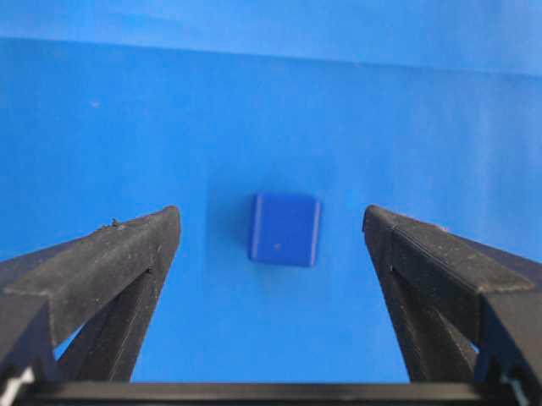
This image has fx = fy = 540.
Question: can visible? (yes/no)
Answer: No

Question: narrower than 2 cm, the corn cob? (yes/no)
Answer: This image doesn't seem to have a corn cob in it.

